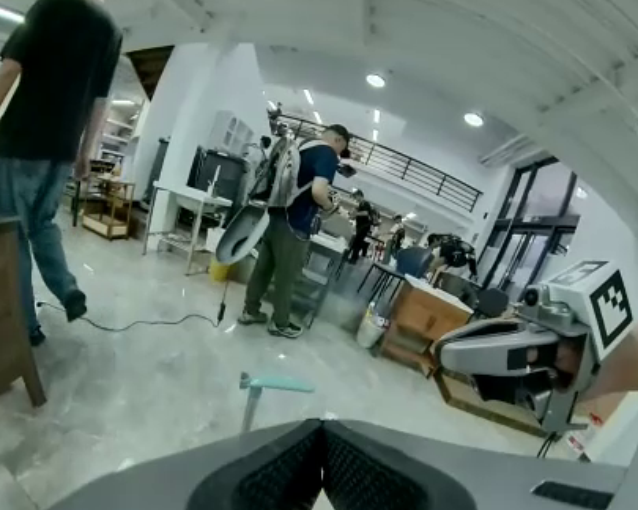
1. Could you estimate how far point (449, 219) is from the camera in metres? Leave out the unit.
6.88
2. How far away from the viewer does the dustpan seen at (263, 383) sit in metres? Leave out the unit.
0.33
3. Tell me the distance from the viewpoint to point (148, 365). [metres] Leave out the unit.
0.96
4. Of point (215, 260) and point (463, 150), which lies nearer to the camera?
point (215, 260)
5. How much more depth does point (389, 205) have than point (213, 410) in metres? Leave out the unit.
6.27
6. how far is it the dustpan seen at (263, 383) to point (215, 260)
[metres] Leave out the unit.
2.22
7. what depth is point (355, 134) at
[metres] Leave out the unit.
7.17
